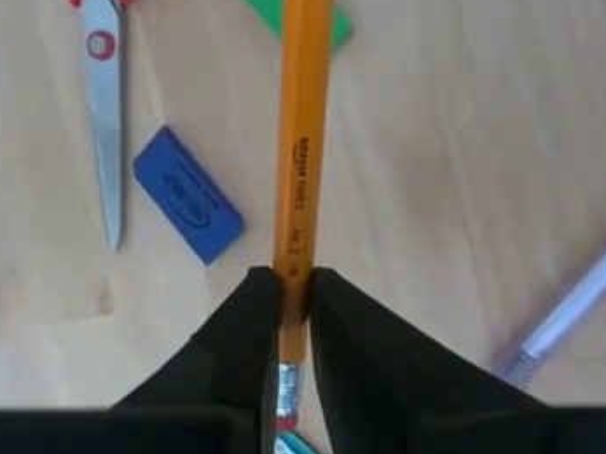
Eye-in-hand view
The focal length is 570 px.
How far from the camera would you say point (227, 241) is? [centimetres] 19.7 cm.
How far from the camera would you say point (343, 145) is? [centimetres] 18.4 cm.
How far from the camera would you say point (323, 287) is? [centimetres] 9.8 cm.
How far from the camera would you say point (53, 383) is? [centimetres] 24.4 cm.
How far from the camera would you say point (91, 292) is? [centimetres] 22.8 cm.
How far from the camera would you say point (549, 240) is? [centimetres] 17.1 cm.
